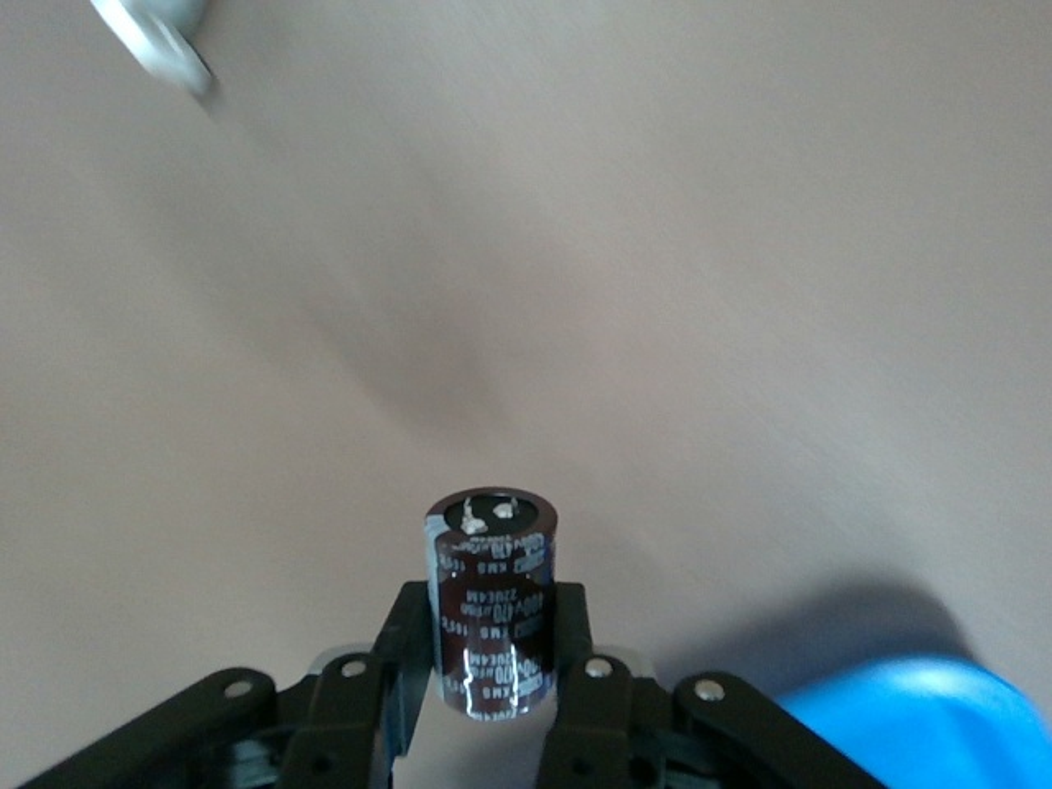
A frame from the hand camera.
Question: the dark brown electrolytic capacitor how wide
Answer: 28 mm.

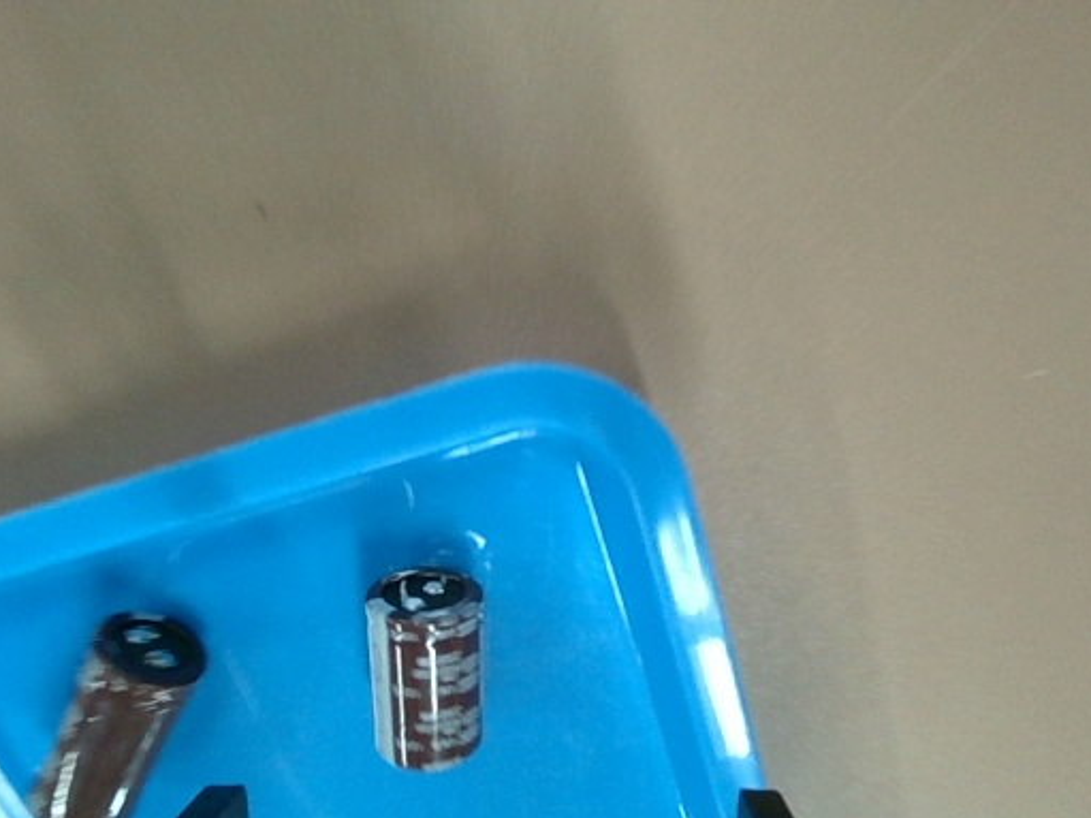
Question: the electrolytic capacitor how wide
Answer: 28 mm.

